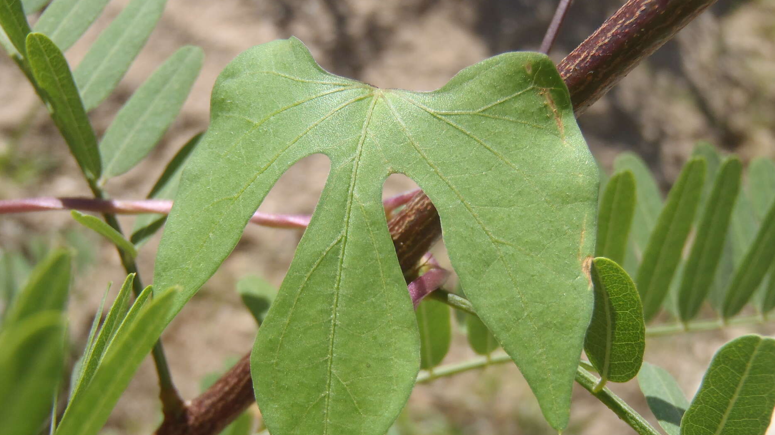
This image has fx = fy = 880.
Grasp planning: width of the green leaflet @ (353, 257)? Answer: 4.8 cm
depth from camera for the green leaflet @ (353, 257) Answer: 10.5 cm
